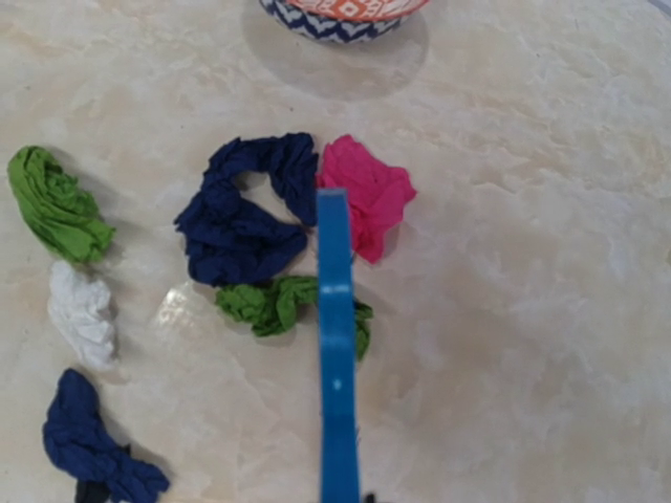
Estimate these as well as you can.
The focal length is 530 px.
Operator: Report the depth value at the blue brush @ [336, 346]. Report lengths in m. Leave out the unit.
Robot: 0.114
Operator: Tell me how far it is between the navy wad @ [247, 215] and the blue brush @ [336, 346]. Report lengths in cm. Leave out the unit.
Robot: 15.5
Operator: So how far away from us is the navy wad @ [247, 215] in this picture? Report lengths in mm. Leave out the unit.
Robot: 259
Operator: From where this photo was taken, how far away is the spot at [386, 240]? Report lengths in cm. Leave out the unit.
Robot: 28.0
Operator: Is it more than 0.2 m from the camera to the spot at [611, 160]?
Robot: yes
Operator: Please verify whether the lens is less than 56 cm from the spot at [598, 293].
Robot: yes
